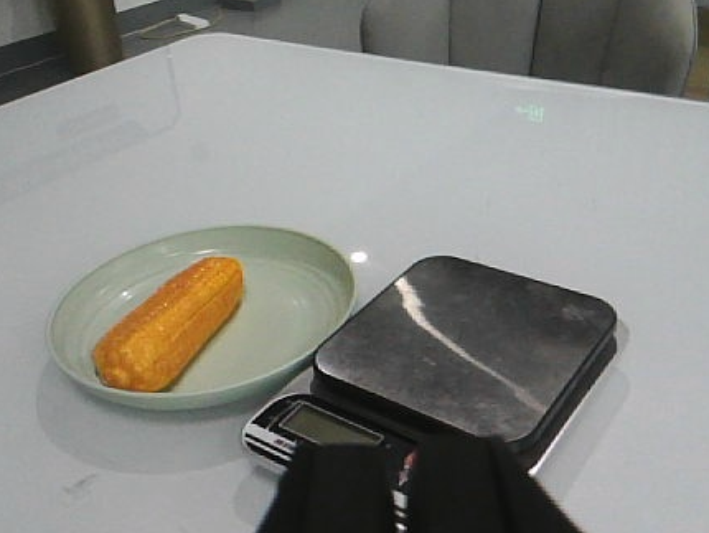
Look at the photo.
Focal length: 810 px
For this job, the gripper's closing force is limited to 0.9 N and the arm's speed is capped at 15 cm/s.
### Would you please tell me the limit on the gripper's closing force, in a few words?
0.9 N

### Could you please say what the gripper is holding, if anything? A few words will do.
Nothing at the moment

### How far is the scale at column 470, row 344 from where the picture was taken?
45.2 centimetres

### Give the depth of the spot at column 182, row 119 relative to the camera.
90.5 centimetres

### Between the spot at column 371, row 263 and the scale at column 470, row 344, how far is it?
17.3 centimetres

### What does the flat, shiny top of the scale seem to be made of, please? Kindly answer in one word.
Metal

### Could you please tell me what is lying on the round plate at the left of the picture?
It looks like an orange-yellow ear of corn.

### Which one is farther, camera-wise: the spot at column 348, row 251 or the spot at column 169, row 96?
The spot at column 169, row 96

